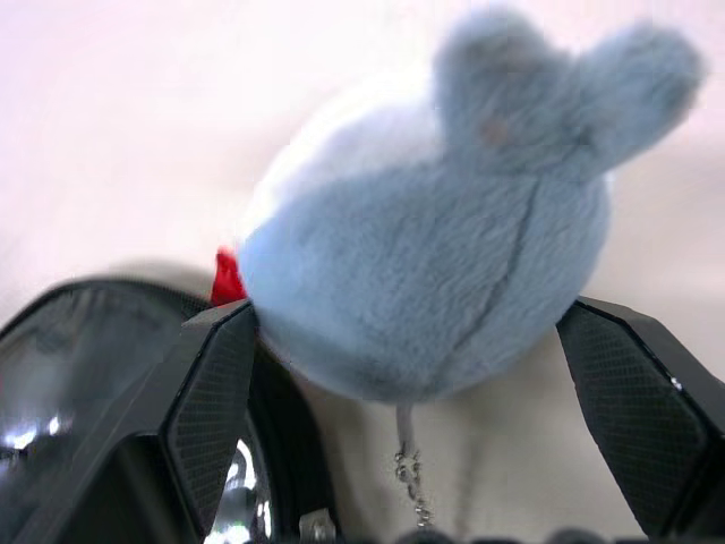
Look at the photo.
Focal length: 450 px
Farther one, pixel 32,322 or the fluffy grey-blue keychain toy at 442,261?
Pixel 32,322.
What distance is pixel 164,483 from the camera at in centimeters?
~6.1 cm.
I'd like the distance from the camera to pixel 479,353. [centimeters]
~8.0 cm.
